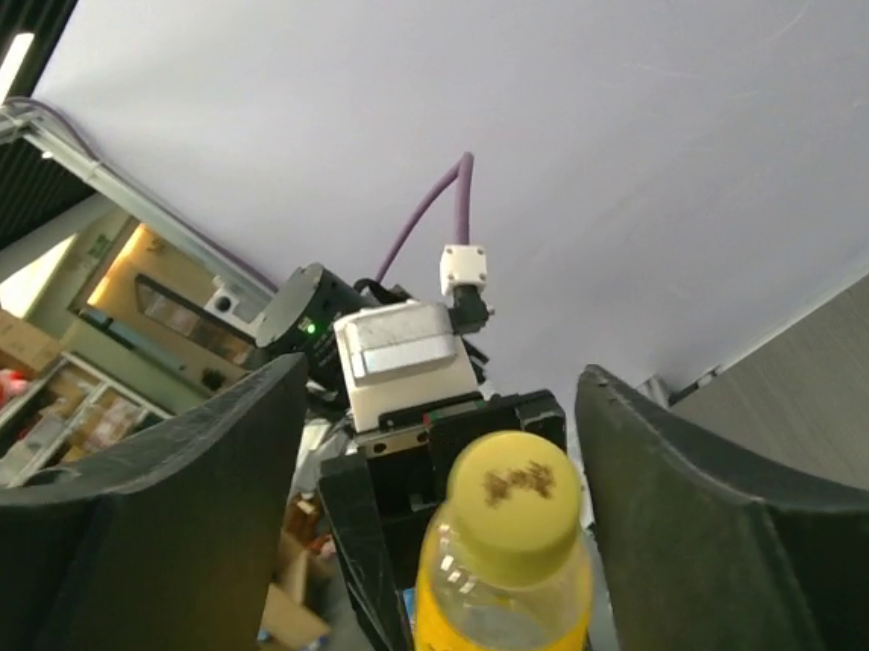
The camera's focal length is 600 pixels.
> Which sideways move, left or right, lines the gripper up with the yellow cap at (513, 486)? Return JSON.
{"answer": "right"}
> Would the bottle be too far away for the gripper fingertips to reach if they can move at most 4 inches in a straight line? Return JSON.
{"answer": false}
